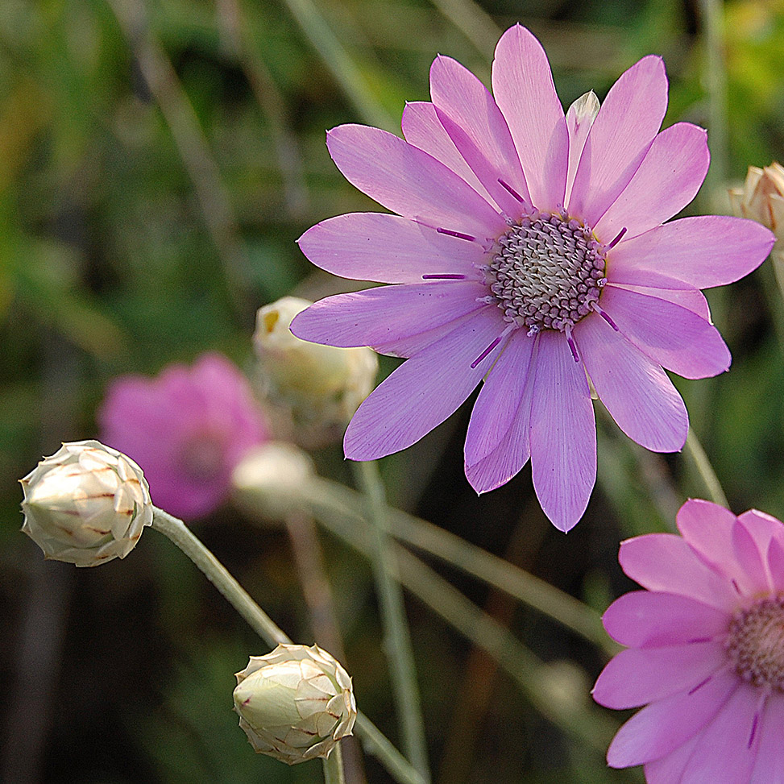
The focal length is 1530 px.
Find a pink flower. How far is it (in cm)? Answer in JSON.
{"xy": [527, 271], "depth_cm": 14.3}
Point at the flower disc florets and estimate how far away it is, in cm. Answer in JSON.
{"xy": [546, 271], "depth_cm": 14.2}
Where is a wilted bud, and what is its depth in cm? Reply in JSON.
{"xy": [308, 375], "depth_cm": 15.8}
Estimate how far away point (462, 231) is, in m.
0.145
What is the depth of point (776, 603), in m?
0.144
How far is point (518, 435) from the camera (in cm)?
13.7
